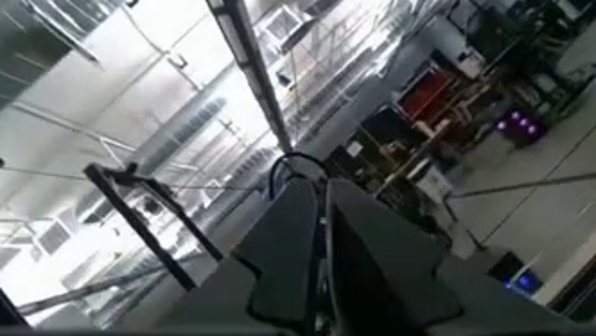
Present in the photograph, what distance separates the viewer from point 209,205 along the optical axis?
219.19 inches

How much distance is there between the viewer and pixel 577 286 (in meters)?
0.766

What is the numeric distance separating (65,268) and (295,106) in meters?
2.521

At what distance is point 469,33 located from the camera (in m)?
5.560

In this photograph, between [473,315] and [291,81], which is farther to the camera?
[291,81]

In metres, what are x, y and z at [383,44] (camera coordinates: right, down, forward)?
(0.834, -1.224, 5.692)

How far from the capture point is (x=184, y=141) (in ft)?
16.855

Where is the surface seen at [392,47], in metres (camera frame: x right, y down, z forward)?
(0.922, -1.189, 5.696)

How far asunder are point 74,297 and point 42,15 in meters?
3.143

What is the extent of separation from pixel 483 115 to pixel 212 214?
270.2 cm

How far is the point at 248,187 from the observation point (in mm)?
5743

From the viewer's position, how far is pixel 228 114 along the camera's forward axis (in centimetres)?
536.2

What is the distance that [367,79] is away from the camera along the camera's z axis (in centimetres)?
564.6

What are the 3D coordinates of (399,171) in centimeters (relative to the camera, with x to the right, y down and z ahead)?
(92.6, 2.1, 546.2)

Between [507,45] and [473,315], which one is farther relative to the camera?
[507,45]

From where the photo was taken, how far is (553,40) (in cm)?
535.8

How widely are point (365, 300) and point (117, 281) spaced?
5544 mm

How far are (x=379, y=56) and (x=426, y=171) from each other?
3.966ft

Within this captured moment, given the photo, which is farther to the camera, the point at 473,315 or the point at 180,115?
the point at 180,115

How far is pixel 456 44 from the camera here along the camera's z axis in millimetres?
5576

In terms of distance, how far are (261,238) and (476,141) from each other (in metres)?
5.546
